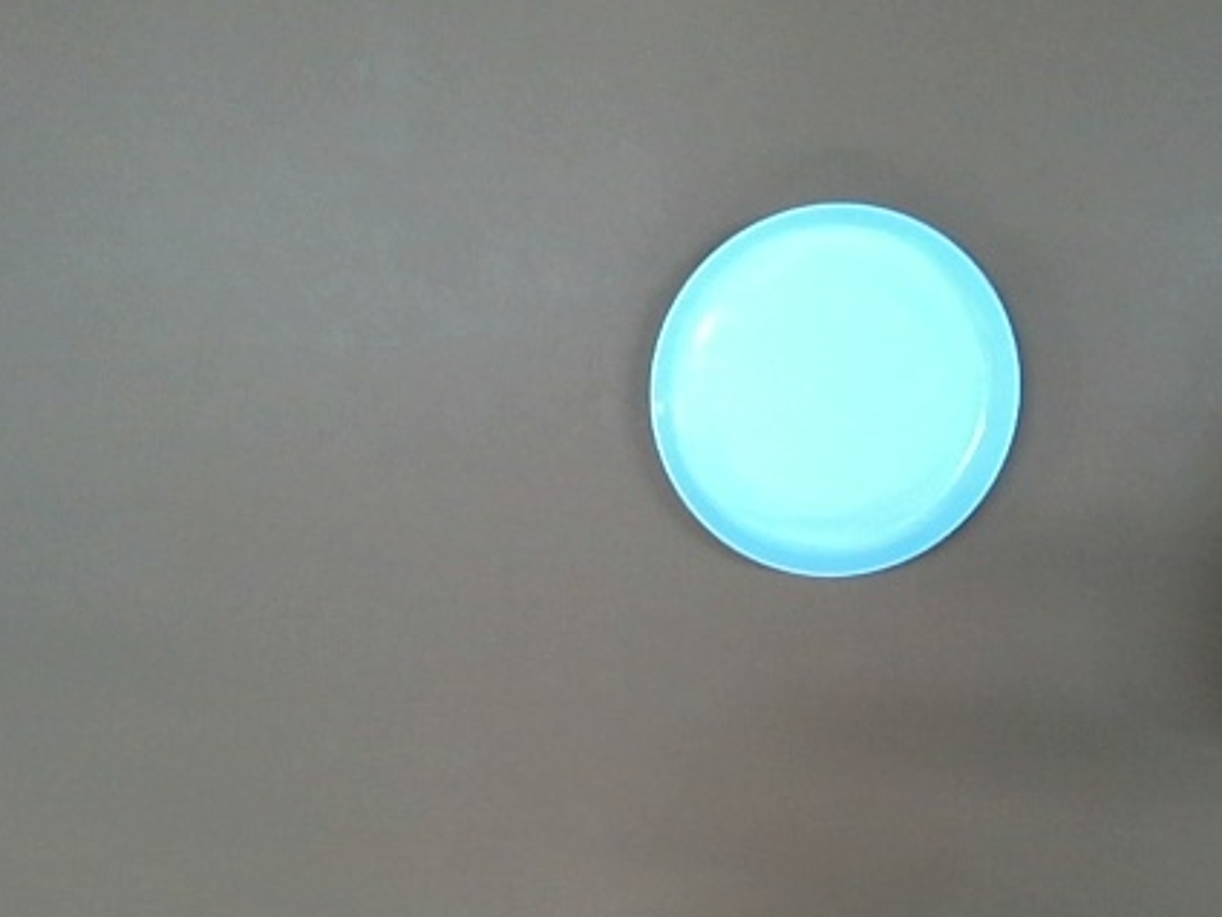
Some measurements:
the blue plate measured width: 18.5 cm.
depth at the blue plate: 57.4 cm.
